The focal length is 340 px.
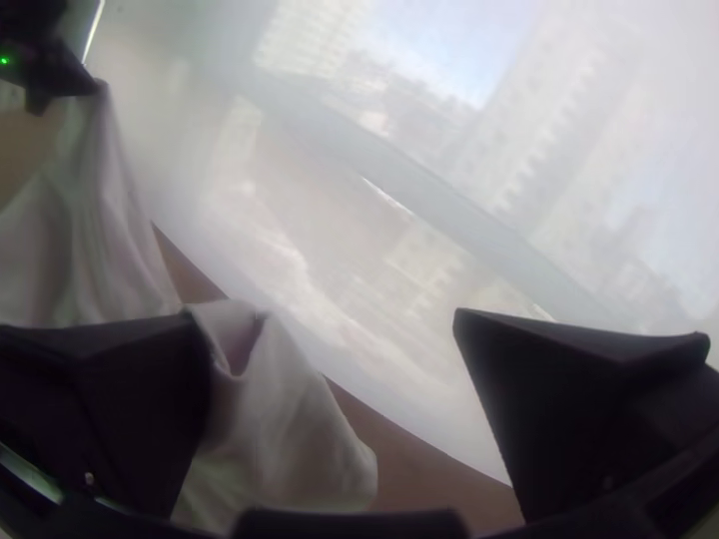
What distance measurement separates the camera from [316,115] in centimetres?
49.7

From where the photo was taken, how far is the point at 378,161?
1.599 ft

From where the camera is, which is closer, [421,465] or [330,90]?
[421,465]

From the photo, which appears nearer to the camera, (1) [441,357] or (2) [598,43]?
(2) [598,43]

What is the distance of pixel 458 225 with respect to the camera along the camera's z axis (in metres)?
0.476

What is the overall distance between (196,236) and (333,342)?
376 millimetres

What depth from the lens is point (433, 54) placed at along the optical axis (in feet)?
1.293

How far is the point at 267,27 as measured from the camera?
465mm

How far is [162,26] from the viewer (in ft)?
1.760

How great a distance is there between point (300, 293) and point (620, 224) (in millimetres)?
549

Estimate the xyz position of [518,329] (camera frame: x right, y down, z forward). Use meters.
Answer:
(0.036, 0.015, 0.072)

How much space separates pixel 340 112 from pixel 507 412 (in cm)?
49.4

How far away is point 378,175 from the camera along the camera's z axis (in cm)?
49.6

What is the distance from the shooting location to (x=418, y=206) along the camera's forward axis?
490 millimetres

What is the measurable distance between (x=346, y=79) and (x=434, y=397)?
22.17 inches

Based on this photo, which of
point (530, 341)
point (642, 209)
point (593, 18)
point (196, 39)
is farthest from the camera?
point (196, 39)

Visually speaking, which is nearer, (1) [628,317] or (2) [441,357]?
(1) [628,317]

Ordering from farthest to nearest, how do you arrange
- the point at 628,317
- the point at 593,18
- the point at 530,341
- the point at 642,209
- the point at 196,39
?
the point at 196,39 → the point at 628,317 → the point at 642,209 → the point at 593,18 → the point at 530,341

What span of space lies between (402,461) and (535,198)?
0.370 m

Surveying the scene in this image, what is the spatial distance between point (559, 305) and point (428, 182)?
0.902 ft

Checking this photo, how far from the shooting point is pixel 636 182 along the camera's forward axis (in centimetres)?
34.6

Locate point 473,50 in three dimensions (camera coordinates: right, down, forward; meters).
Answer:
(0.156, -0.287, 0.371)

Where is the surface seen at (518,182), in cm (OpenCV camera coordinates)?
(21.7, -11.3, 41.9)
